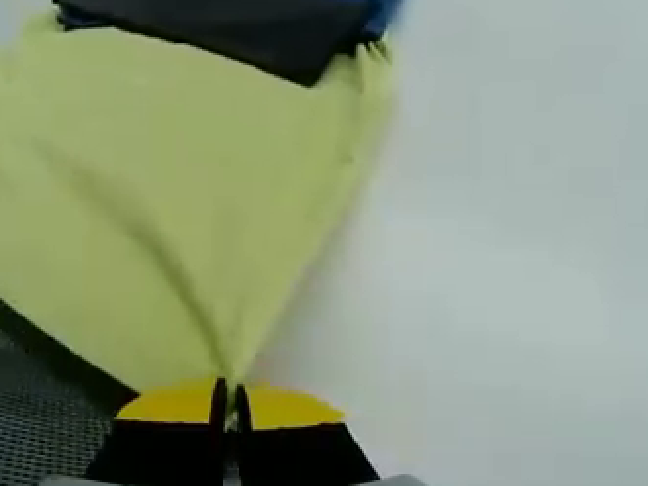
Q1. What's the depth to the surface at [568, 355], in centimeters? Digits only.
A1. 17.1

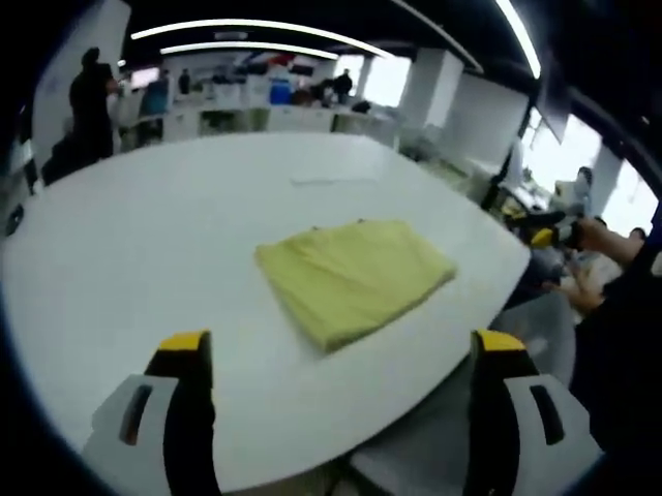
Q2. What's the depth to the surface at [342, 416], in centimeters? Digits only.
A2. 19.7

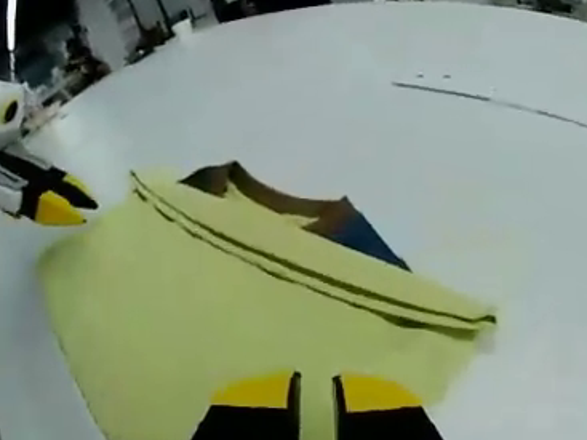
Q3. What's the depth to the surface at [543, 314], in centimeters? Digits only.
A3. 14.1

